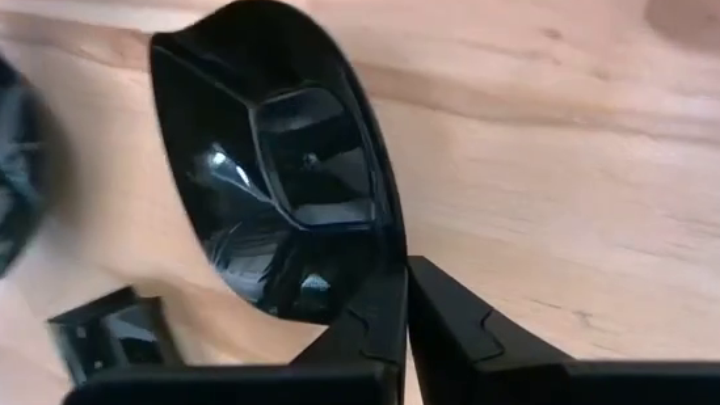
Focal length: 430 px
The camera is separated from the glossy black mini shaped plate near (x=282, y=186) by 135 mm.
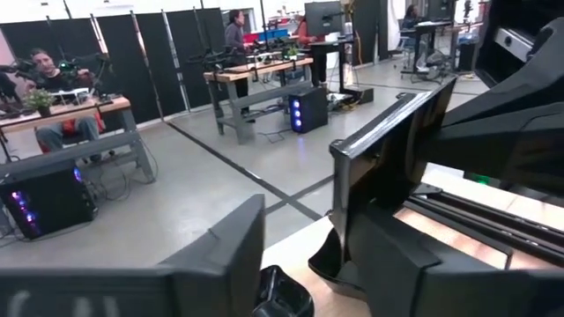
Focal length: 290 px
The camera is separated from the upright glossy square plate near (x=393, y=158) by 113 mm.
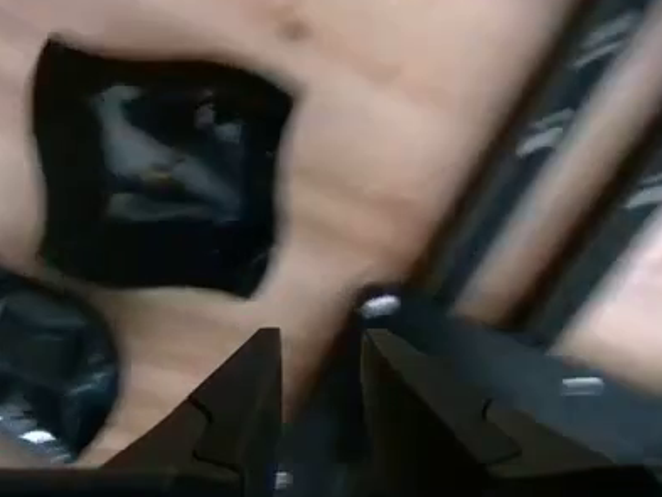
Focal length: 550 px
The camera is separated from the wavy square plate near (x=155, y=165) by 198 mm.
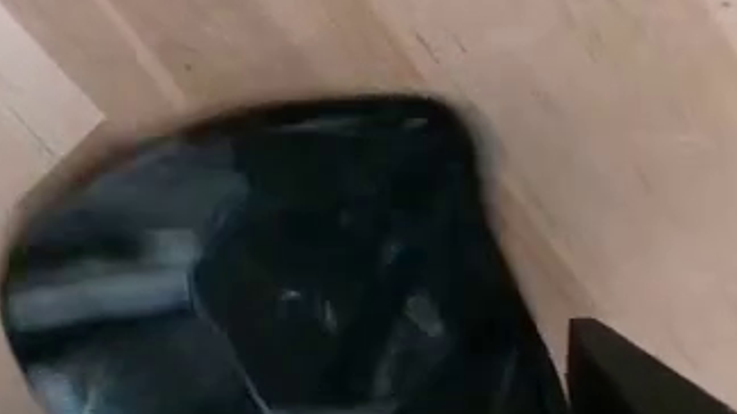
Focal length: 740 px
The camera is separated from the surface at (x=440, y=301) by 112 mm.
